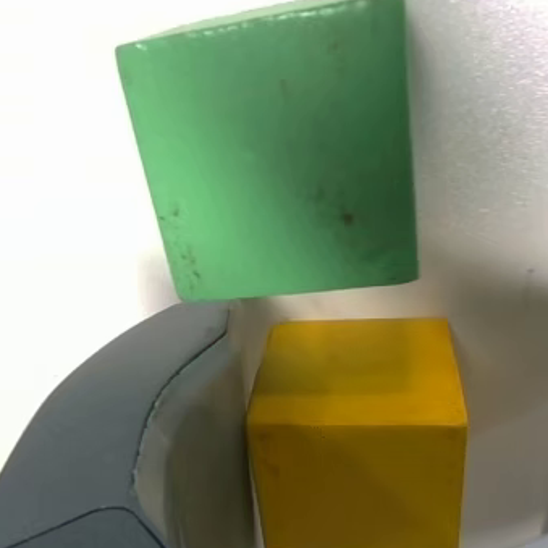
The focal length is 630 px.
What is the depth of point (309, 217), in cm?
9.4
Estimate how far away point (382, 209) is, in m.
0.092
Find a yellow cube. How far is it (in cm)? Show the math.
Location: (358, 416)
Opposite edges: (248, 439), (466, 439)
Size in the image = 466 - 248 = 218 px
True size ≈ 3.9 cm
Depth = focal length × true size / size in the image = 630 × 3.9 / 218 = 11.3 cm
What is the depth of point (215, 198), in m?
0.095
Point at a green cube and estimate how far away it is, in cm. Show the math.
Location: (270, 113)
Opposite edges: (258, 11), (285, 293)
Size in the image = √((285 - 258)² + (293 - 11)²) = 283 px
True size ≈ 4.0 cm
Depth = focal length × true size / size in the image = 630 × 4.0 / 283 = 8.9 cm
